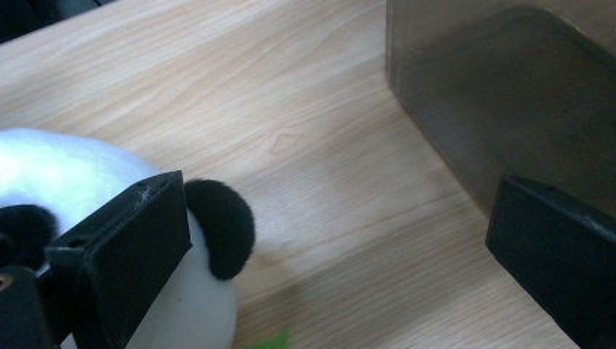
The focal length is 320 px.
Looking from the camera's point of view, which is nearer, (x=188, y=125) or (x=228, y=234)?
(x=228, y=234)

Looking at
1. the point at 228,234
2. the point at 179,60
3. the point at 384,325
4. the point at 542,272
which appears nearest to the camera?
the point at 542,272

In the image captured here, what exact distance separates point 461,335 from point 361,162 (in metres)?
0.093

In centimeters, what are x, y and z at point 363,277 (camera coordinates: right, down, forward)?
(2.6, 4.8, 14.9)

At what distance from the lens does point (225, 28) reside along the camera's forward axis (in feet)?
0.759

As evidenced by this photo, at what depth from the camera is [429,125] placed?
176 millimetres

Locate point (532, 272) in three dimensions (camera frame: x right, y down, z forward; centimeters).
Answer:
(5.4, 2.4, 7.5)

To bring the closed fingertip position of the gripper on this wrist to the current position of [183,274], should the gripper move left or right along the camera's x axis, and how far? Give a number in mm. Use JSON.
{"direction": "left", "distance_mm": 43}

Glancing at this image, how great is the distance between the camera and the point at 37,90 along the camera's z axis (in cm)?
22.6

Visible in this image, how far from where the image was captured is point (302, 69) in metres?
0.207

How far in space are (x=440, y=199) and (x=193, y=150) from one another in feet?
0.466

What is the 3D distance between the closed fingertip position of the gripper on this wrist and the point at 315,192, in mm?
56

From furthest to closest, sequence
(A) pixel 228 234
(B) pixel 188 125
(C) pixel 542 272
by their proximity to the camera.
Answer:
(B) pixel 188 125
(A) pixel 228 234
(C) pixel 542 272

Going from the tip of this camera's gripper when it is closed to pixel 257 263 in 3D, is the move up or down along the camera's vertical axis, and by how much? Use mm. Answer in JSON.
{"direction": "down", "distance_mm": 37}

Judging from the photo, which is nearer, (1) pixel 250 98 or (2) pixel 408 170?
(2) pixel 408 170

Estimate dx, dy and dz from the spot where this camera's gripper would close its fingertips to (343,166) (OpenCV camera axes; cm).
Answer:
(1.0, -1.2, 6.1)

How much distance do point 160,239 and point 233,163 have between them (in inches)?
4.36

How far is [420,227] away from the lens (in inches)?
6.13

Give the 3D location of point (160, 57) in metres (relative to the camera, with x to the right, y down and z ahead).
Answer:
(-0.106, -0.085, 0.226)

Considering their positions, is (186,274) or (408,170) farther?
(408,170)

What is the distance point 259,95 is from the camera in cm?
20.2

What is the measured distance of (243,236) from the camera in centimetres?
10.9

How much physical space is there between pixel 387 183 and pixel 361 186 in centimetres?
1.4

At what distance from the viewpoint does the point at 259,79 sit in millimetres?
207

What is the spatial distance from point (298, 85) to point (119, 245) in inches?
6.30

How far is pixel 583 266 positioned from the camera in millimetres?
64
